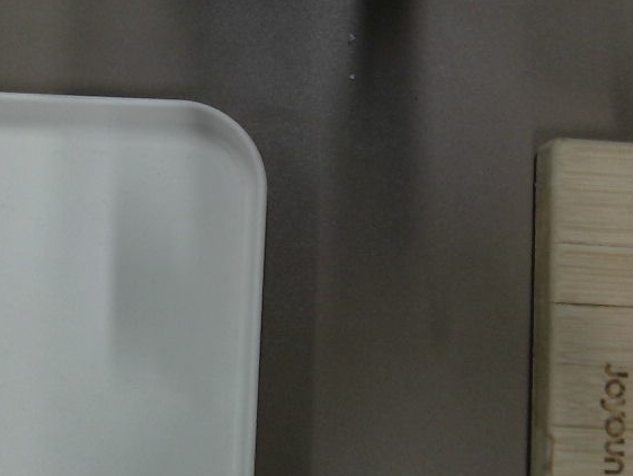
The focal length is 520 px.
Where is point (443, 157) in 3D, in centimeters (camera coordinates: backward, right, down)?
(-21.5, 5.2, -3.3)

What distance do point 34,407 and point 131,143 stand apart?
0.363 ft

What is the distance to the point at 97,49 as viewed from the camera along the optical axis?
0.213m

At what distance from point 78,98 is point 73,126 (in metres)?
0.012

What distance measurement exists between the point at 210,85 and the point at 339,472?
0.536 feet

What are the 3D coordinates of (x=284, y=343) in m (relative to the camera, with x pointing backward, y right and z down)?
(-0.206, -0.013, 0.042)

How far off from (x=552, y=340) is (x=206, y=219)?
0.466 ft

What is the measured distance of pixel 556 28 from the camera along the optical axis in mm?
221

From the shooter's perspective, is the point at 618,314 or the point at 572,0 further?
the point at 572,0

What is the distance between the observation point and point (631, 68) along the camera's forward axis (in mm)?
221

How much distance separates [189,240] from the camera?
8.16 inches

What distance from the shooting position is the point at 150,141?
0.210 m

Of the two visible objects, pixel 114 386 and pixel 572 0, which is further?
pixel 572 0

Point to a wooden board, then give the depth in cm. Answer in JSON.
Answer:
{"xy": [600, 328], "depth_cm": 20.1}

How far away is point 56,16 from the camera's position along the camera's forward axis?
0.699 ft

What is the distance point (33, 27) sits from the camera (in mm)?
212

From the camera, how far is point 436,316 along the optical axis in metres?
0.209
